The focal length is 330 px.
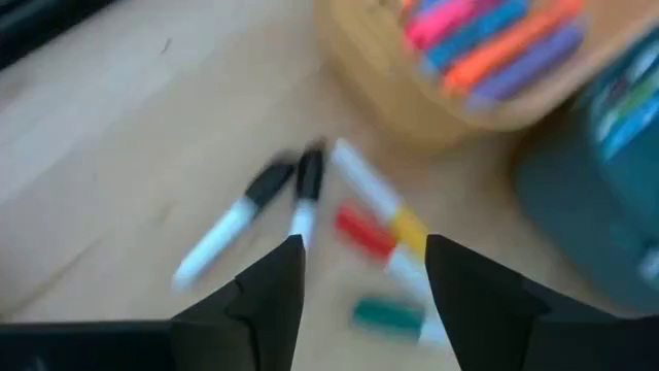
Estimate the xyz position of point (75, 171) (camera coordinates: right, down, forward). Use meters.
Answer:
(-0.139, -0.009, 0.178)

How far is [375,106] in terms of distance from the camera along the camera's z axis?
0.616 ft

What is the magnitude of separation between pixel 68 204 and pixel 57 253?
25 mm

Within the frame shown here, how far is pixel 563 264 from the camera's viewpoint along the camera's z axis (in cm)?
19.5

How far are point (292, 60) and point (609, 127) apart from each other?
0.648ft

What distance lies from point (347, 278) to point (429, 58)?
0.130 meters

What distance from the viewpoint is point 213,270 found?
0.175 m

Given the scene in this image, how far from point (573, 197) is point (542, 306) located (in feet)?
0.414

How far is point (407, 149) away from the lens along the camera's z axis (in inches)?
7.90

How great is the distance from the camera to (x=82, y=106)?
0.610 feet

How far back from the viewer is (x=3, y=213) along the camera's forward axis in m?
0.170

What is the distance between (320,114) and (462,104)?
0.300 ft

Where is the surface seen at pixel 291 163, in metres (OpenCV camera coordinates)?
(-0.023, -0.014, 0.191)

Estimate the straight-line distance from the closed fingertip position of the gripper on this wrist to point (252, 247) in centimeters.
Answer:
8.8

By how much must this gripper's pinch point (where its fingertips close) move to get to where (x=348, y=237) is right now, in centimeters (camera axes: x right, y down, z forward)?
(-0.1, 0.8, 7.6)

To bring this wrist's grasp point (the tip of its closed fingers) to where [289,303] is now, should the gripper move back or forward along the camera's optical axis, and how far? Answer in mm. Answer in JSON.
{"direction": "back", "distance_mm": 27}

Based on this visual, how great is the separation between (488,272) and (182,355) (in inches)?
2.58

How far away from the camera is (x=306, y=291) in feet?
0.580

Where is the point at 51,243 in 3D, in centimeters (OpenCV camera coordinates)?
(-14.4, 2.8, 17.0)

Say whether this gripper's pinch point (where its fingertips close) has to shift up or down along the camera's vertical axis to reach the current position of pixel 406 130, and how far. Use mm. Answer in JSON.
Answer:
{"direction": "up", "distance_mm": 52}

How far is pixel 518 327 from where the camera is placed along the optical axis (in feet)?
0.200

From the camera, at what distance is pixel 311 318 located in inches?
6.85
